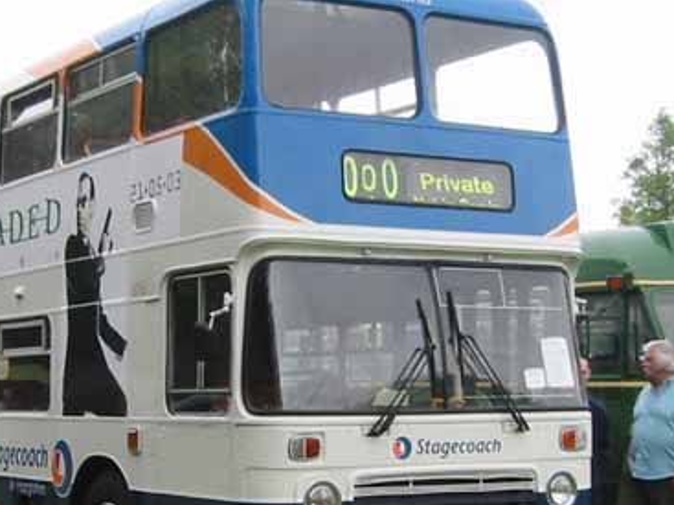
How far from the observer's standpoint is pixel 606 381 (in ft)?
47.5

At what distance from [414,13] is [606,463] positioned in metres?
4.34

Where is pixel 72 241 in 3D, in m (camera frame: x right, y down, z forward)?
(-1.98, -0.08, 12.64)

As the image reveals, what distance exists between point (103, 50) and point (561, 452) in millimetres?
4471

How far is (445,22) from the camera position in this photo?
11246 mm

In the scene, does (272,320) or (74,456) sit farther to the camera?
(74,456)

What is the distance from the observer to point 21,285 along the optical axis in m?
13.6

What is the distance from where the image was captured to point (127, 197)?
38.6 feet

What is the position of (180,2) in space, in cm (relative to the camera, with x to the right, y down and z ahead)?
(-105, -168, 1134)

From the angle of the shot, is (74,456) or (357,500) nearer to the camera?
(357,500)

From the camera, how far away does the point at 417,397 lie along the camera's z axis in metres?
10.4

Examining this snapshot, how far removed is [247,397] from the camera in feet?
33.0

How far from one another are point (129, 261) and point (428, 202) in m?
2.25

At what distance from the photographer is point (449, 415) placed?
34.5ft

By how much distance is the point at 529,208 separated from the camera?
36.9ft

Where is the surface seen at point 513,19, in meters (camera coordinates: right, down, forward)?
(1.22, -1.62, 11.66)

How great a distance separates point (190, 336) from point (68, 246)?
227 centimetres

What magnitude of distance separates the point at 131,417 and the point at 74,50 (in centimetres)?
312

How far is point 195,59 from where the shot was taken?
11.0 metres

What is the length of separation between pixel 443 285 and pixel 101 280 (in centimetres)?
277
